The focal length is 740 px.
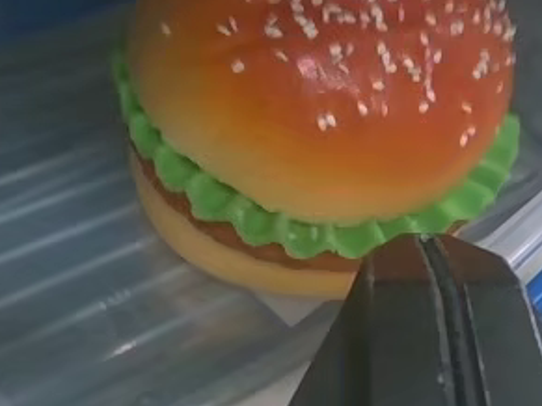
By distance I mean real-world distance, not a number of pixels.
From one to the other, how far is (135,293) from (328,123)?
2.77 inches

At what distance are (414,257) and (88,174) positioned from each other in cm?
15.8

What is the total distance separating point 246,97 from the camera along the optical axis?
16.7 centimetres

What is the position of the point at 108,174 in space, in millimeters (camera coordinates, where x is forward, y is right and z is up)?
(224, -47, 8)

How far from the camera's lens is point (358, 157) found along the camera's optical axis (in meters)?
0.168

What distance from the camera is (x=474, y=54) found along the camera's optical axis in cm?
17.6

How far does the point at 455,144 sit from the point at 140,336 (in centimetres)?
9.1

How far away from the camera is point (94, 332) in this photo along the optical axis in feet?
0.619

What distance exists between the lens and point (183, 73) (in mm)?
176

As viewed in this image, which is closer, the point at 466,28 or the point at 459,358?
the point at 459,358

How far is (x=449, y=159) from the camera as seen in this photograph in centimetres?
17.5

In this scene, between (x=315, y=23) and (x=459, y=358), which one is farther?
(x=315, y=23)

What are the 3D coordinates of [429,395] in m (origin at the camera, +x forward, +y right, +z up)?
(0.063, 0.014, -0.017)

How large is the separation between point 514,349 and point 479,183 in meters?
0.128

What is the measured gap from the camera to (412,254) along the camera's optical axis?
0.271ft

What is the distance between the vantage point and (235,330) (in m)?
0.187

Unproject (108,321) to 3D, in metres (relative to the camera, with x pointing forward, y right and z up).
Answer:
(0.191, -0.040, -0.030)

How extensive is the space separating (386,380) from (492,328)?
0.013 m

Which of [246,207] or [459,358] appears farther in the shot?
[246,207]

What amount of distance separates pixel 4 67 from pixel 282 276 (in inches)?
5.06

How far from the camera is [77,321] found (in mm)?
190
